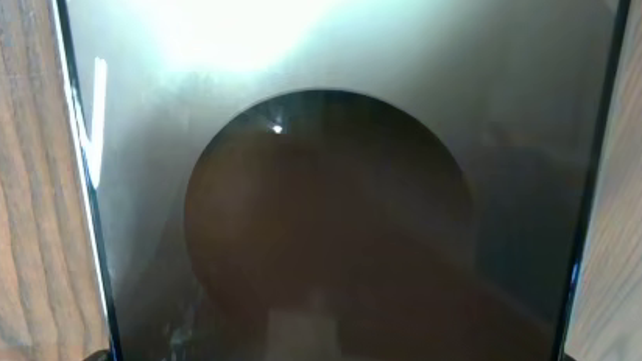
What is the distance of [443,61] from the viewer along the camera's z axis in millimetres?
73

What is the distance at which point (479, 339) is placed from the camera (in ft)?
0.27

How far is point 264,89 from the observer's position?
7.5 centimetres

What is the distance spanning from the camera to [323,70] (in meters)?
0.07

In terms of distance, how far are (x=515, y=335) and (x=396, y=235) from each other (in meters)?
0.03

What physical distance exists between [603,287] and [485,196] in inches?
13.78

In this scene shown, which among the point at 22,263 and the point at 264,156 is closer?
the point at 264,156

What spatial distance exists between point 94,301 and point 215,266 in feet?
0.60

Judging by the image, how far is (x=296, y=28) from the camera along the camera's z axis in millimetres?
73

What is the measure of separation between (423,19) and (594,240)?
12.27 inches

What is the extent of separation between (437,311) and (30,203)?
180 mm

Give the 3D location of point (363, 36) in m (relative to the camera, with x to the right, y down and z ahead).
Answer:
(0.006, -0.020, 0.072)

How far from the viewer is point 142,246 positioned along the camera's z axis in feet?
0.28

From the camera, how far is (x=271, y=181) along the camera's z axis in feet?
0.26

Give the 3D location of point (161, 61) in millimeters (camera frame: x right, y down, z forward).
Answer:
(-23, -17, 76)

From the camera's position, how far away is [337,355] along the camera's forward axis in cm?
8.7

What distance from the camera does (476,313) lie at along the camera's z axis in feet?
0.27

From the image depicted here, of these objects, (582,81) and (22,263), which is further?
(22,263)

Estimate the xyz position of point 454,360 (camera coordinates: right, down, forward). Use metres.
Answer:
(0.023, 0.031, 0.085)

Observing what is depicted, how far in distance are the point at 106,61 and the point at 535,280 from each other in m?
0.07
